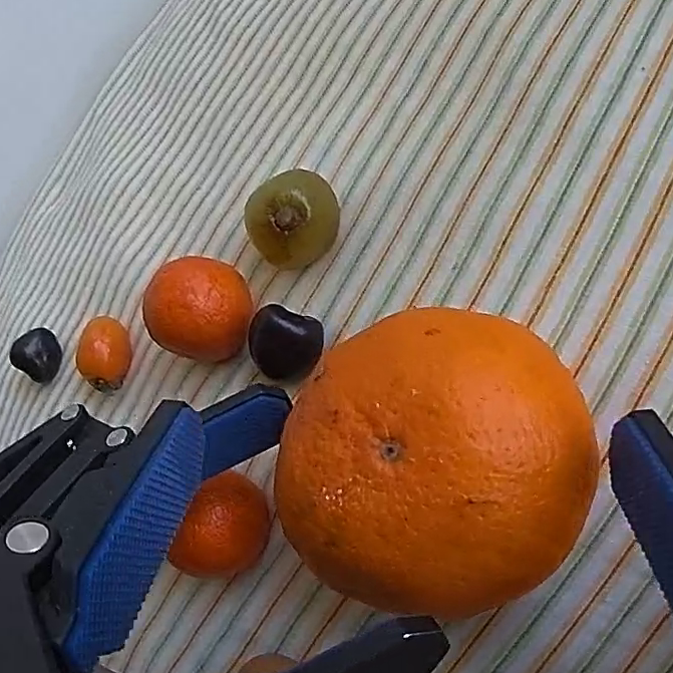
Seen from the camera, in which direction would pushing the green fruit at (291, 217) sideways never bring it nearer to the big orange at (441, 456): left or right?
left
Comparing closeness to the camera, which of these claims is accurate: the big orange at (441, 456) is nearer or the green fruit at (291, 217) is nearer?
the big orange is nearer
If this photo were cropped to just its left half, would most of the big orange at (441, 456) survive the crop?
no
